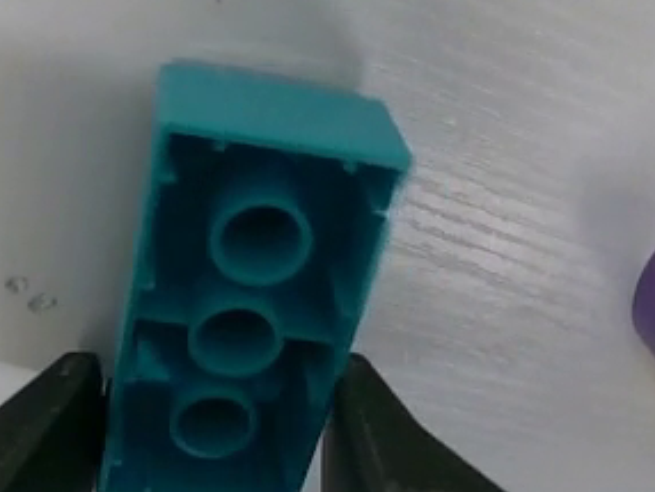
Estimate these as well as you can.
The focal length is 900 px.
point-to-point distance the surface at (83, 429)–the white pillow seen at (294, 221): white pillow not found
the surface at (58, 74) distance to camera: 0.120 metres
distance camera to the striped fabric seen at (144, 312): not visible
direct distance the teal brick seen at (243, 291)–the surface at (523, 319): 0.057 metres
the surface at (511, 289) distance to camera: 0.152 metres
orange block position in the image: not in frame
